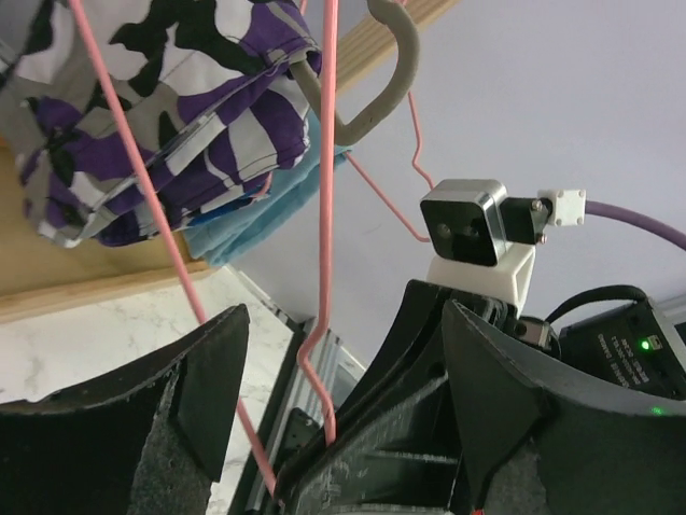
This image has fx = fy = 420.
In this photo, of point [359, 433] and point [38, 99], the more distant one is point [38, 99].
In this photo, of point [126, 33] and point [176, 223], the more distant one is point [176, 223].
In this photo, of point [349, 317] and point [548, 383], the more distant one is point [349, 317].
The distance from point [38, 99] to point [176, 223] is 13.9 centimeters.
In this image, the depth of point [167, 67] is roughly 26.8 centimeters.
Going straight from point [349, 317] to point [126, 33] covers 67.1 centimeters.
